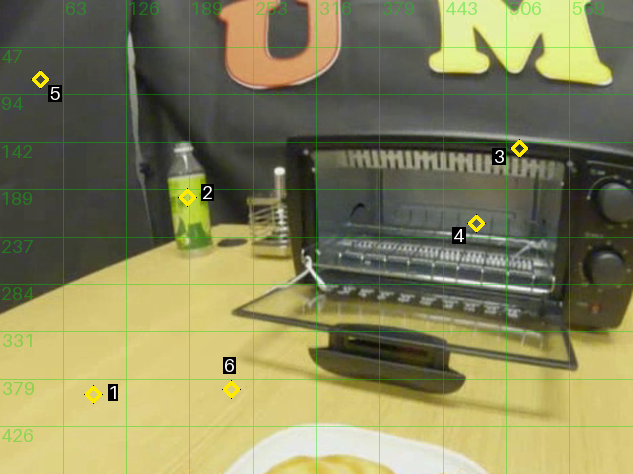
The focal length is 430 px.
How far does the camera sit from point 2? 64.3 centimetres
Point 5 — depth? 79.5 centimetres
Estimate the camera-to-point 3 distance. 32.6 centimetres
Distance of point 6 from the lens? 30.5 centimetres
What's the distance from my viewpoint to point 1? 30.3 centimetres
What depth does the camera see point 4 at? 56.0 centimetres
